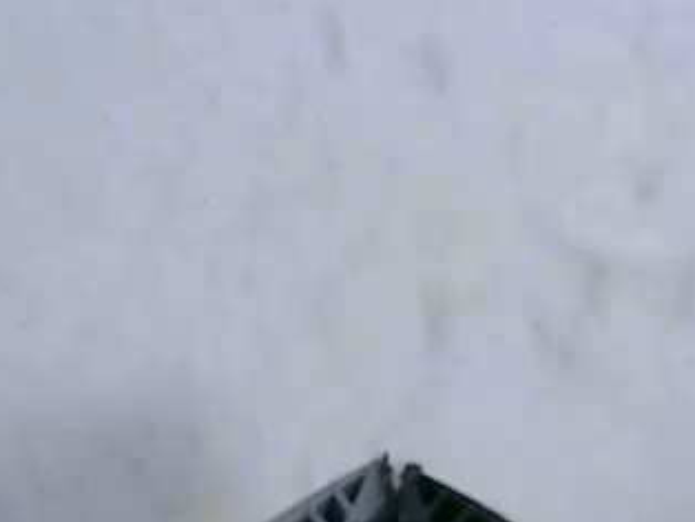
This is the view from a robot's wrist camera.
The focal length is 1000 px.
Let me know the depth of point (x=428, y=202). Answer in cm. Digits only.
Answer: 16.3
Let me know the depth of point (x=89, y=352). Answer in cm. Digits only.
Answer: 15.0
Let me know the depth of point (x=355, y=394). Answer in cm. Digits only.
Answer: 15.2
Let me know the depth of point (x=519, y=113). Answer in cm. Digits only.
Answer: 16.9
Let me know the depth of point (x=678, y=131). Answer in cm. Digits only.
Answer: 17.2
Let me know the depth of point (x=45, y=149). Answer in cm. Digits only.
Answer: 15.9
